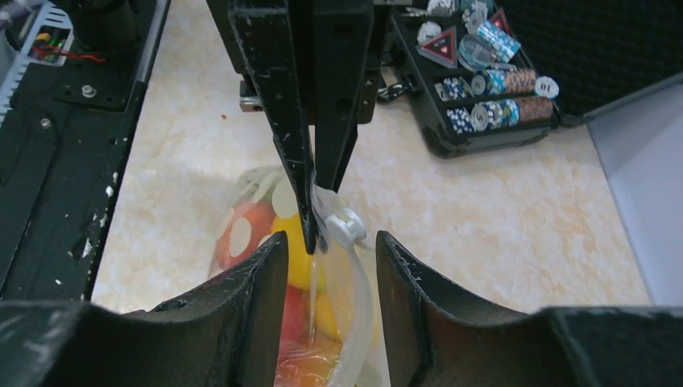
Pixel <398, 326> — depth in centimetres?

9.4

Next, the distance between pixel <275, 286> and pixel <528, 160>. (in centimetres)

54.4

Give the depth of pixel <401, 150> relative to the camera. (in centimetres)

48.3

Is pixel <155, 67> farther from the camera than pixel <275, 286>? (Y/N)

Y.

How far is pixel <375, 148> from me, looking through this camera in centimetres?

47.2

